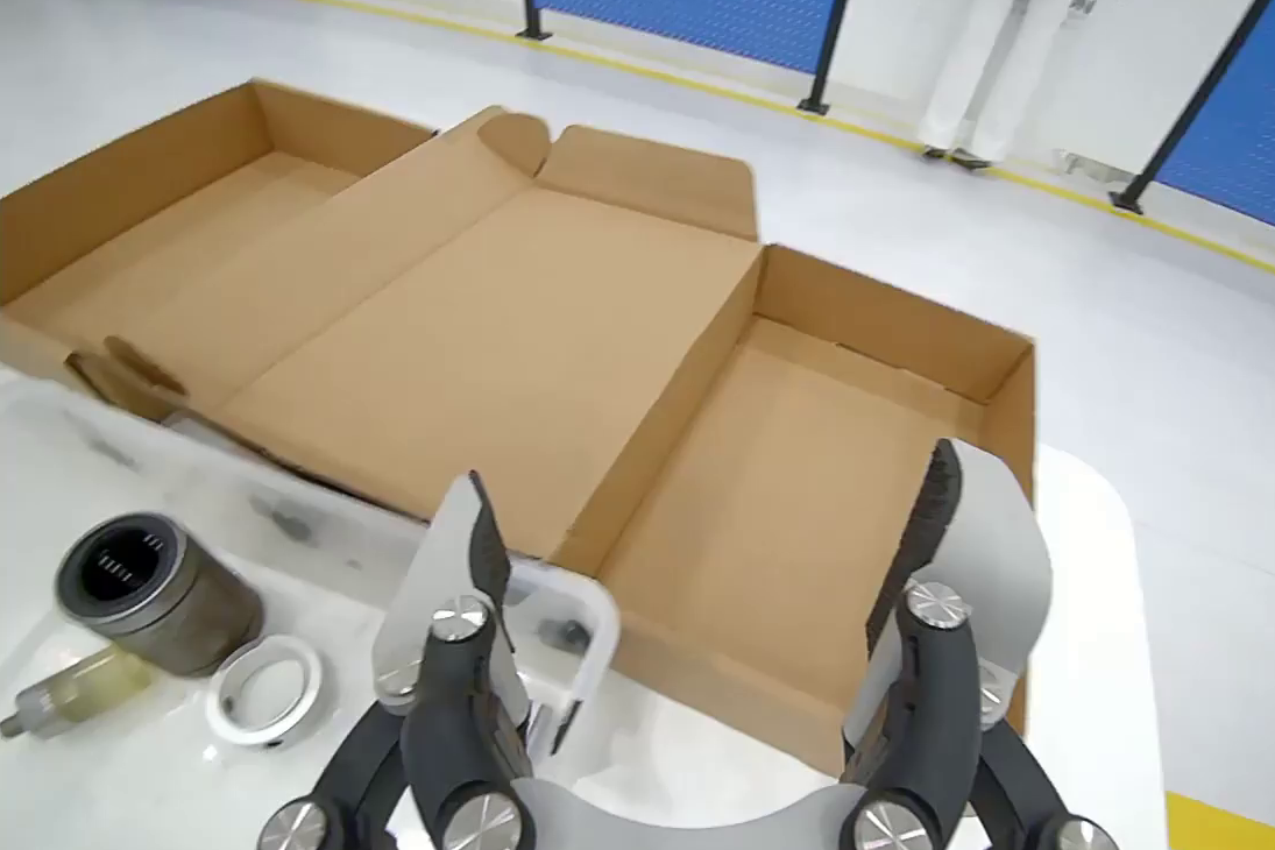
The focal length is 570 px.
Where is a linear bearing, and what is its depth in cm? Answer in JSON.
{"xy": [157, 590], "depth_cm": 20.8}
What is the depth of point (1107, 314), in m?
1.788
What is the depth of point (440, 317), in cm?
33.7
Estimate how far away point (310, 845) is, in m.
0.069
